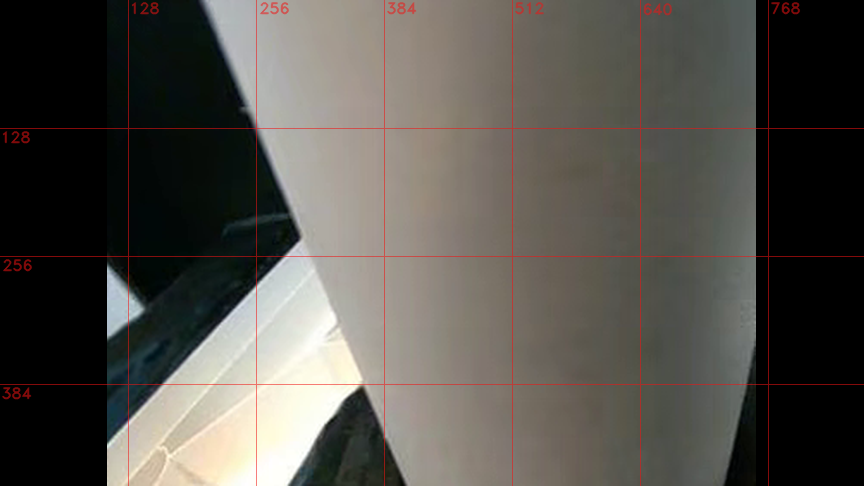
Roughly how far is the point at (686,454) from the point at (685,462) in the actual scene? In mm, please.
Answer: about 1 millimeter
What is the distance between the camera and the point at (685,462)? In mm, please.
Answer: about 58 millimeters
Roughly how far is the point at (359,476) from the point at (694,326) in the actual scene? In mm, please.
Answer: about 32 millimeters
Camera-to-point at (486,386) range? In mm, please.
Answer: about 52 millimeters
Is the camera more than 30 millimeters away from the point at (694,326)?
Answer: yes
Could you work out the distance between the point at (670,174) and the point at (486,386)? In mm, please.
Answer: about 21 millimeters
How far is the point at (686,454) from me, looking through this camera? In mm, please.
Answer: about 58 millimeters
